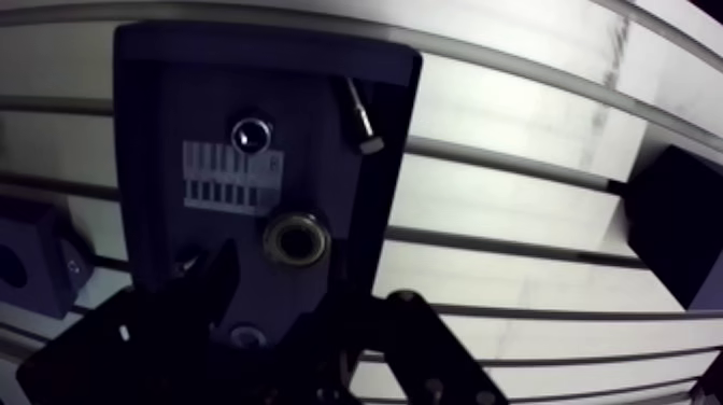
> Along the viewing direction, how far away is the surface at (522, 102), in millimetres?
About 187 mm.
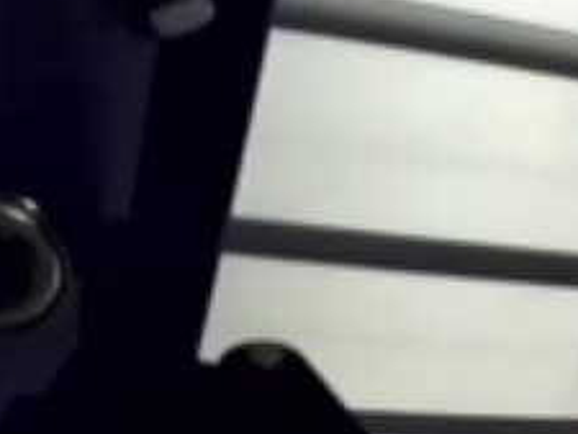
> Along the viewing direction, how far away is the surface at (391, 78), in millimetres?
About 186 mm.
